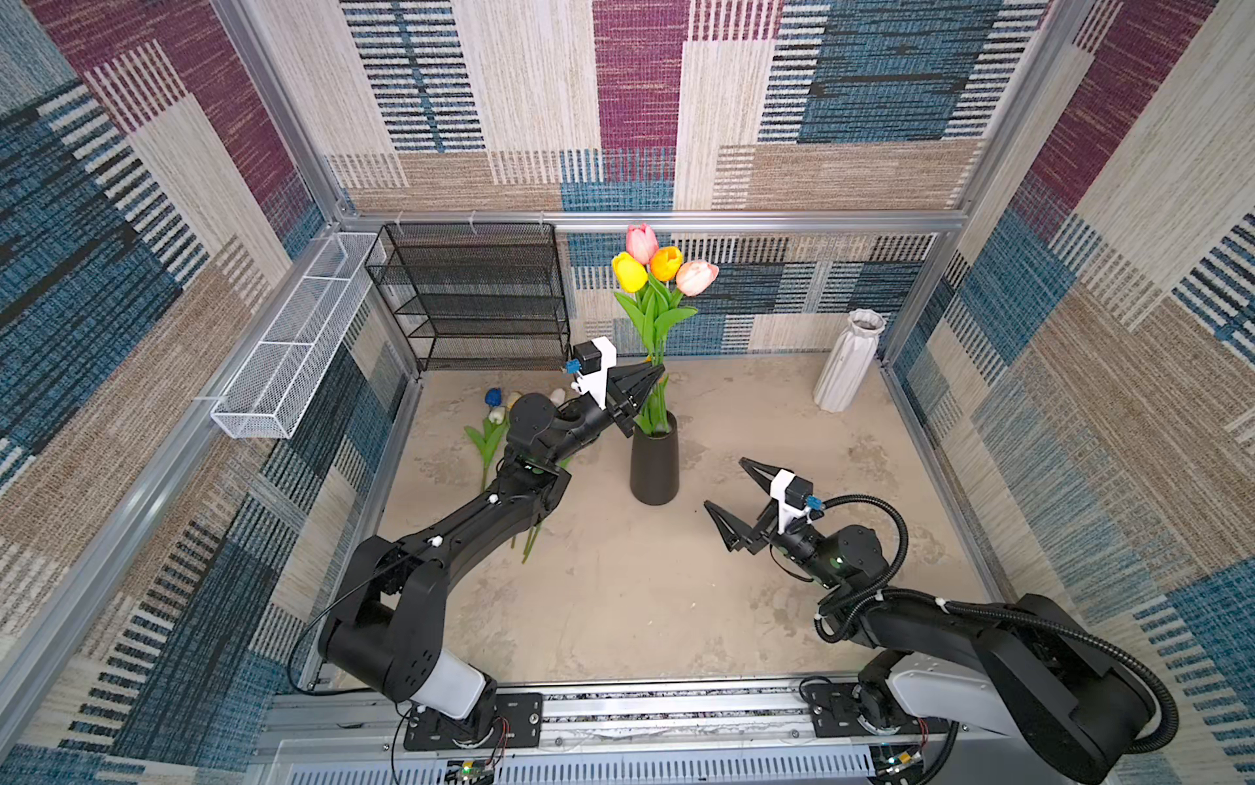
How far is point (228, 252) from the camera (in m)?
0.70
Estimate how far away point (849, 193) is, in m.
0.97
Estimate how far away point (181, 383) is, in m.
0.62
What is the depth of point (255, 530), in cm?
74.5
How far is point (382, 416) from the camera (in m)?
1.13
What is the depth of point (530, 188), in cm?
93.6
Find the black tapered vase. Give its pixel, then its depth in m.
(654, 462), 0.913 m
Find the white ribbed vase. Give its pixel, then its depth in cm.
(841, 377), 105.0 cm
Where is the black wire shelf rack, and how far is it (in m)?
(463, 296), 1.126 m
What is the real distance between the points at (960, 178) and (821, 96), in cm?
34.5
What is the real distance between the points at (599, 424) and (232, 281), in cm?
56.8
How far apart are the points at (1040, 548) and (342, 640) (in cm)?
101.3
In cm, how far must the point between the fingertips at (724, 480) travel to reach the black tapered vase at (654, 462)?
18.8
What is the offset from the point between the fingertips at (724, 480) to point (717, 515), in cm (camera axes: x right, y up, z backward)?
-1.5, -4.7, 2.5
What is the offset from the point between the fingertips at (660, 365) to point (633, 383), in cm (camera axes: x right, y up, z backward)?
-3.8, -2.7, 3.7
